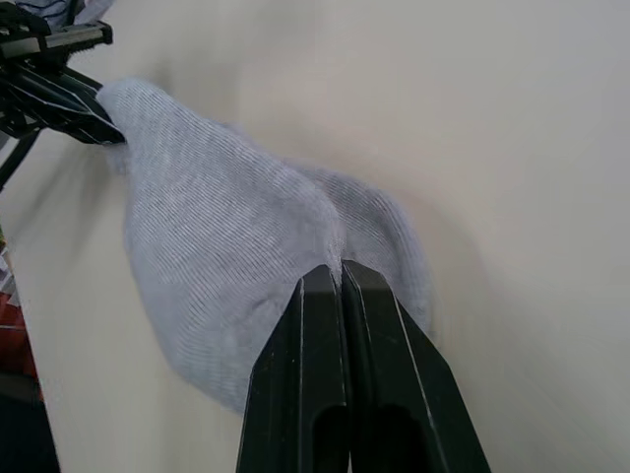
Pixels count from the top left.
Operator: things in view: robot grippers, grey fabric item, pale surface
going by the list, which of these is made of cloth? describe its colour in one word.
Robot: grey
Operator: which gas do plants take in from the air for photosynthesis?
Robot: carbon dioxide
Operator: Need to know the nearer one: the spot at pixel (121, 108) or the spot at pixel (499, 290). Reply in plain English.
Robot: Looks like the spot at pixel (499, 290).
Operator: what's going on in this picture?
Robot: two black grippers are holding a soft grey piece of fabric over a pale surface.
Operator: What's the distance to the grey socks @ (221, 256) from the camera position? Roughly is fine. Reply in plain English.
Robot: The camera is 126 millimeters from the grey socks @ (221, 256).
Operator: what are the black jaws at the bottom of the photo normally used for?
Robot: they're used for gripping and picking things up.
